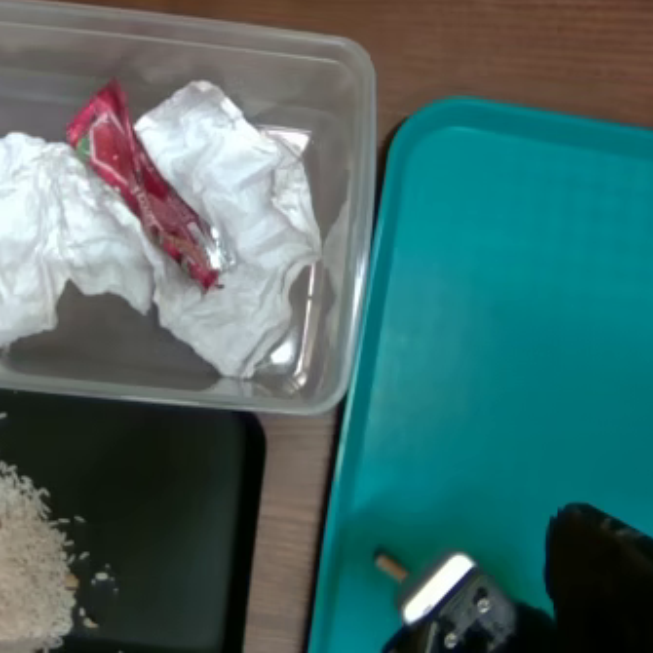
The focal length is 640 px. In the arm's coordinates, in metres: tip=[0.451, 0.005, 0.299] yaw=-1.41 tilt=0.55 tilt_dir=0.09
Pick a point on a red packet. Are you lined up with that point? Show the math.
Red packet: at (104, 143)
Where the gripper would land: (224, 414)
Error right in the picture ≈ -0.071 m
Error up in the picture ≈ 0.151 m
Picture right, in the arm's axes = (cos(yaw), sin(yaw)) = (cos(-1.41), sin(-1.41)) = (0.160, -0.987)
Picture up, in the arm's axes = (-sin(yaw), cos(yaw)) = (0.987, 0.160)
Move = error right × picture right + error up × picture up = -0.071 × (0.160, -0.987) + 0.151 × (0.987, 0.160) = (0.138, 0.094) m
New position = tip + move = (0.451, 0.005) + (0.138, 0.094) = (0.589, 0.099) m
Length of the move = √(0.138² + 0.094²) = 0.167 m
Lined up (within 0.02 m)? 0.167 ≥ 0.02, so no
